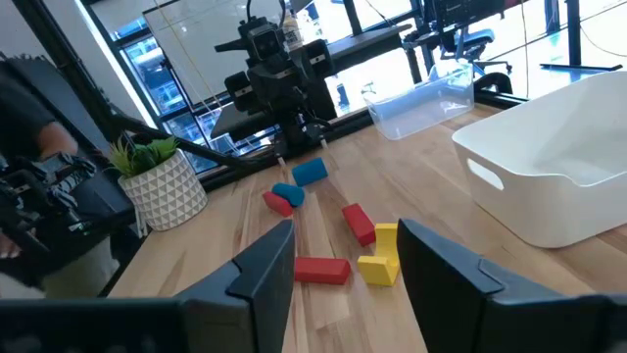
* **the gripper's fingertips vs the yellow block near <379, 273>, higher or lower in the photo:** higher
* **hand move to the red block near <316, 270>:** left: 1 cm; down: 16 cm; forward: 19 cm
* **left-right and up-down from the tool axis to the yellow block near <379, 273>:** right: 5 cm; down: 14 cm
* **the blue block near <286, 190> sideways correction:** left: 7 cm
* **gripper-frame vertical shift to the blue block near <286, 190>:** down: 15 cm
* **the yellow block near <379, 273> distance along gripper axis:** 16 cm
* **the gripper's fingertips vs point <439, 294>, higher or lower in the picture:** higher
